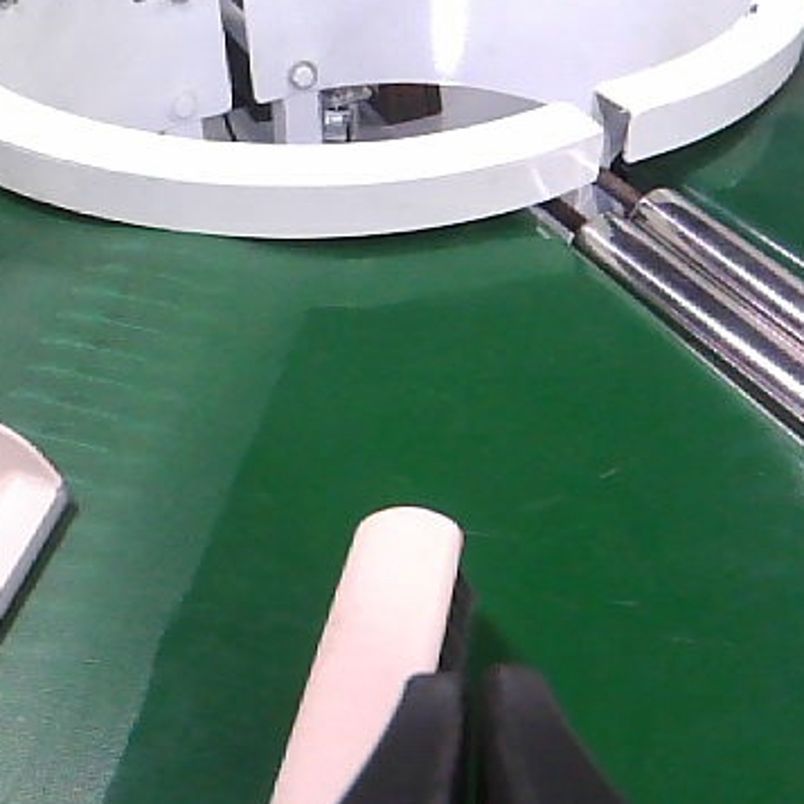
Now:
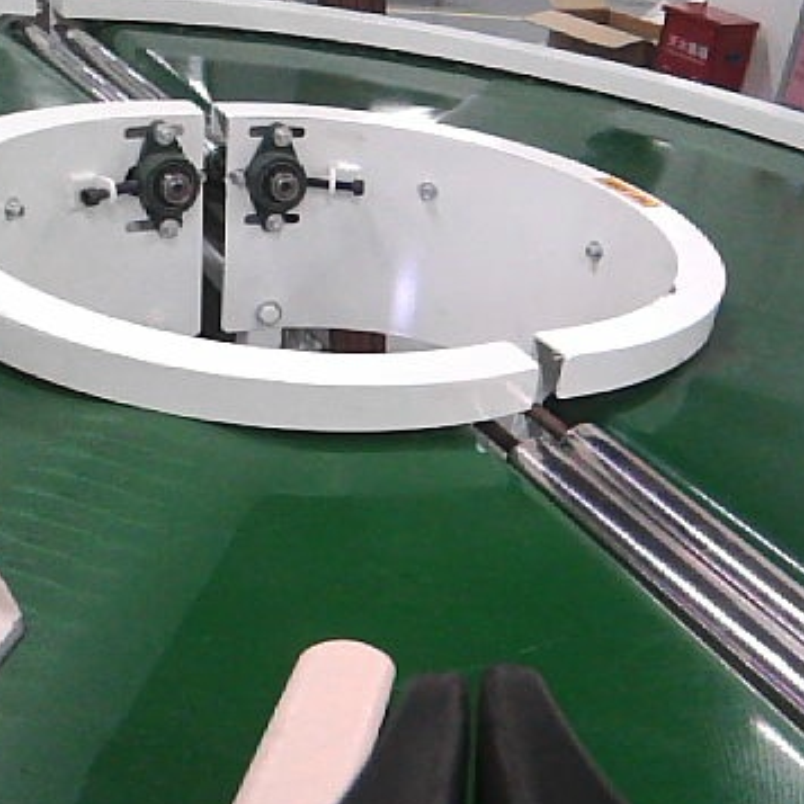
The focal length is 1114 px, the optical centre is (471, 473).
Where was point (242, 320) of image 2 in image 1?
[274, 87]
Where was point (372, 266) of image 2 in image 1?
[409, 8]
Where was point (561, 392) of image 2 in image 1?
[630, 155]
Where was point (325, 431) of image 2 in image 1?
[368, 233]
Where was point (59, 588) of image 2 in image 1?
[103, 452]
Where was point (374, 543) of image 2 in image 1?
[433, 364]
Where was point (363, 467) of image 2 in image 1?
[414, 272]
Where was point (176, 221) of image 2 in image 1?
out of view
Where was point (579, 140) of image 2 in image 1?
out of view
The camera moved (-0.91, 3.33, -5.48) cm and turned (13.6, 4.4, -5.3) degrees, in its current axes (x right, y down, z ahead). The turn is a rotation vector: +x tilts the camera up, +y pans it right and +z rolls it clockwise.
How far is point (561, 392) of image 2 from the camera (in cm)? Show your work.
Same point in image 1: (630, 155)
Lens distortion: small
Corrected for the turn = (630, 155) rotated by (-13.6, -4.4, 5.3) degrees = (554, 440)
Shift in y = 440 − 392 = 48 px
Pixels from centre = 440 − 473 = -33 px
Depth = (focal length × move down − pixels from centre × move ahead) ÷ shift = (1114 × 3.33 − (-33) × (-5.48)) ÷ 48 = (3709.62 − 180.84) ÷ 48 = 3528.78 ÷ 48 = 73.5 cm
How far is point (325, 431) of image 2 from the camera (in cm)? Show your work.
Same point in image 1: (368, 233)
Lens distortion: small
Corrected for the turn = (368, 233) rotated by (-13.6, -4.4, 5.3) degrees = (294, 488)
Shift in y = 488 − 431 = 57 px
Pixels from centre = 488 − 473 = 15 px
Depth = (focal length × move down − pixels from centre × move ahead) ÷ shift = (1114 × 3.33 − 15 × (-5.48)) ÷ 57 = (3709.62 − (-82.2)) ÷ 57 = 3791.82 ÷ 57 = 66.5 cm
